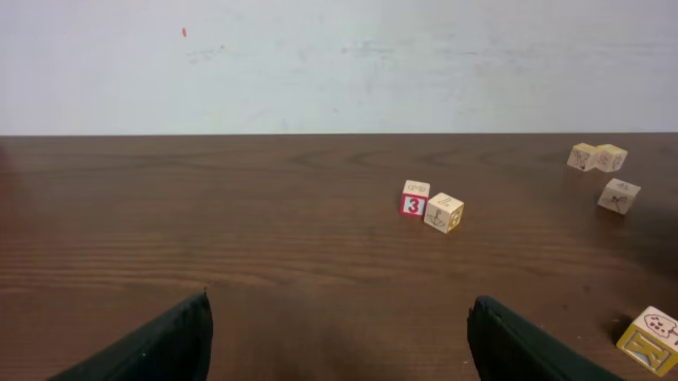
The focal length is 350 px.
<question>If the lone block at 652,339 were slid straight toward the red-faced block at 416,198, would it move left or right across the image?</question>
<answer>left</answer>
<question>In the OpenGL convention, where the camera looks down the negative z axis, which object has the more negative z value, the lone block at 652,339 or the red-faced block at 416,198?</question>
<answer>the red-faced block</answer>
<question>To drag the red-faced block at 416,198 away from the lone block at 652,339, should I pull it leftward in the picture?</question>
<answer>yes</answer>
<question>If the red-faced block at 416,198 and the lone block at 652,339 were lined up directly in front of the lens without changing how far each is from it, which would stay fully visible, the red-faced block at 416,198 or the lone block at 652,339?</question>
<answer>the lone block</answer>
